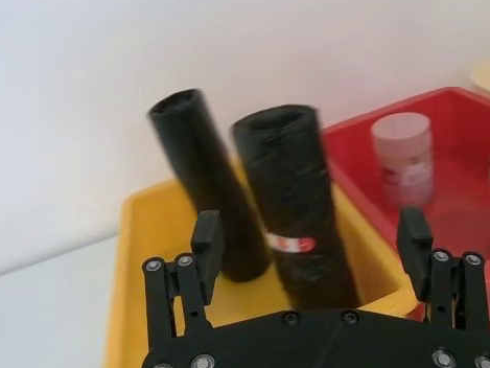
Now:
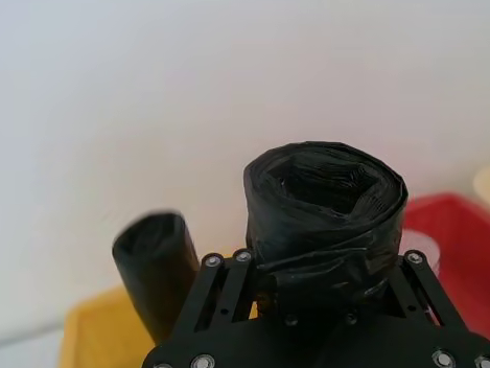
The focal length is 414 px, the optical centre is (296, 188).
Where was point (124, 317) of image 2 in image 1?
[170, 206]
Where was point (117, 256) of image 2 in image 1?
[153, 115]
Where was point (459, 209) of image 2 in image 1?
[456, 97]
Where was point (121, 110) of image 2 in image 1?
[150, 26]
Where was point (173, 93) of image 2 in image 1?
[191, 9]
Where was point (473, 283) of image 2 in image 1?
[475, 164]
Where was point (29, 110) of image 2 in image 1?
[79, 30]
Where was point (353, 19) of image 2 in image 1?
out of view
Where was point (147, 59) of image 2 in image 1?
out of view
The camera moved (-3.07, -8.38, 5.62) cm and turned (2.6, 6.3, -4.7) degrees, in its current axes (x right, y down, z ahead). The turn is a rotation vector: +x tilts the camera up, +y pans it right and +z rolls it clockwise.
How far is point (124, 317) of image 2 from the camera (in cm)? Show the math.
Same point in image 1: (170, 206)
Lens distortion: small
With the camera's turn undone = (170, 206) rotated by (-2.6, -6.3, 4.7) degrees = (116, 213)
Shift in y = 213 - 317 = -104 px
Pixels from centre = 213 - 188 = 25 px
Depth = (focal length * move down - pixels from centre * move ahead) / shift = (414 * (-8.38) - 25 * 5.62) / (-104) = (-3469.32 - 140.5) / (-104) = -3609.82 / (-104) = 34.7 cm
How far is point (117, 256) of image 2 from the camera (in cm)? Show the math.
Same point in image 1: (153, 115)
Lens distortion: small
With the camera's turn undone = (153, 115) rotated by (-2.6, -6.3, 4.7) degrees = (107, 118)
Shift in y = 118 - 256 = -138 px
Pixels from centre = 118 - 188 = -70 px
Depth = (focal length * move down - pixels from centre * move ahead) / shift = (414 * (-8.38) - (-70) * 5.62) / (-138) = (-3469.32 - (-393.4)) / (-138) = -3075.92 / (-138) = 22.3 cm
